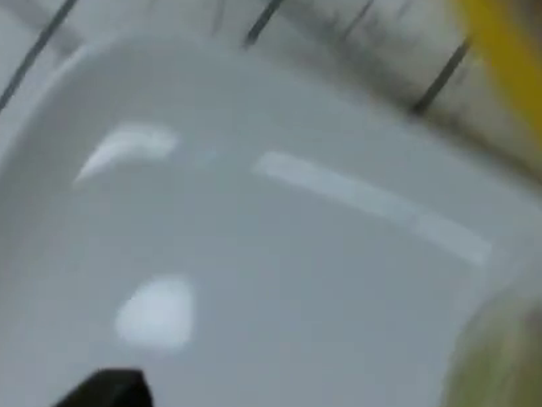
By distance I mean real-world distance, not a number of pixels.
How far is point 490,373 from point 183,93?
98mm

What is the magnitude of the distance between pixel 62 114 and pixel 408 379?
0.335ft

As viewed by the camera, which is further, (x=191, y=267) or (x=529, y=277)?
(x=191, y=267)

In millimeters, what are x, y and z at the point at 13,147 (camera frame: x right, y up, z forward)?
(-59, 13, 293)

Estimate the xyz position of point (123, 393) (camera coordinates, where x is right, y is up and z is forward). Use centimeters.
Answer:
(-1.3, -1.7, 11.1)

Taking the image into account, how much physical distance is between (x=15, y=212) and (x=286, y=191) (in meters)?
0.065

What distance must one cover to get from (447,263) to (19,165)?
0.338 feet

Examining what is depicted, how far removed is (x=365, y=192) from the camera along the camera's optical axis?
0.284m

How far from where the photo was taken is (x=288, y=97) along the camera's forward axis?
0.286 metres

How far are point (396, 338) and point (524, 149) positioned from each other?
0.054 m

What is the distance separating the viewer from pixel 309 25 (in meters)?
0.278

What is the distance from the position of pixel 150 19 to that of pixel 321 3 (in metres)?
0.051

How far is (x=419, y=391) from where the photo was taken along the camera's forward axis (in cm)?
28.0

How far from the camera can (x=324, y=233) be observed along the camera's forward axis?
28.7cm

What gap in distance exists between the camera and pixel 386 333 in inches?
11.13

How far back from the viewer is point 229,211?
0.294 metres

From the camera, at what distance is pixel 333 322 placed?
28.7 cm

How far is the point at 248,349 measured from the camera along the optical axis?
29.2 cm

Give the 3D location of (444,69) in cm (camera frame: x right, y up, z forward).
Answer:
(3.9, 3.0, 26.8)
